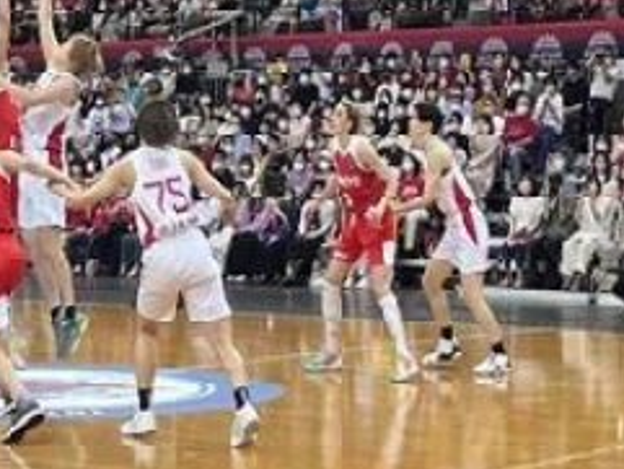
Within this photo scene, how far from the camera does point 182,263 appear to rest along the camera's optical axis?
9.82 m

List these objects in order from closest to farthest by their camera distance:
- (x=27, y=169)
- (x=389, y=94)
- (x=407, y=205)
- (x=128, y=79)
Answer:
(x=27, y=169), (x=407, y=205), (x=389, y=94), (x=128, y=79)

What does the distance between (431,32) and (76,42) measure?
16.3 meters

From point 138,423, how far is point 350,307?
10.2 metres

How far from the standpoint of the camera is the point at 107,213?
25520 mm

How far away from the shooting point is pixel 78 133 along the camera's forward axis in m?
27.7

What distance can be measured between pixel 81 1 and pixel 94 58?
23.2 meters

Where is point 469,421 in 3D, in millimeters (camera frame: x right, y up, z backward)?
(932, -1104, -10946)

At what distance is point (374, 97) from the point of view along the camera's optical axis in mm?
25676

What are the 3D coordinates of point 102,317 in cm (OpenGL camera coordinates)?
(-214, -85, -1848)

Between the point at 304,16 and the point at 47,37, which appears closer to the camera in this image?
the point at 47,37

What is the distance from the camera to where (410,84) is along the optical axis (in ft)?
83.3

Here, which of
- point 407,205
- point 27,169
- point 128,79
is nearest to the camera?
point 27,169

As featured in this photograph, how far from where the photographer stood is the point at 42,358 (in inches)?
564

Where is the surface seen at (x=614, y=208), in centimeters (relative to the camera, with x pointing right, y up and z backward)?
(348, 30, -2128)

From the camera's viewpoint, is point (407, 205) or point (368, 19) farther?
point (368, 19)

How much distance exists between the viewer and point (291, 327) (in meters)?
17.4

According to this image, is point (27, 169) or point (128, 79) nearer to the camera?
point (27, 169)

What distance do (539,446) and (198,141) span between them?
1681cm

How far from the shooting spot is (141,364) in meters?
10.00

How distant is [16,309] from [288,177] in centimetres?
621

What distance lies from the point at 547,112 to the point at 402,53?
341 cm

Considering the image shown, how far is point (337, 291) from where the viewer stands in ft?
44.6
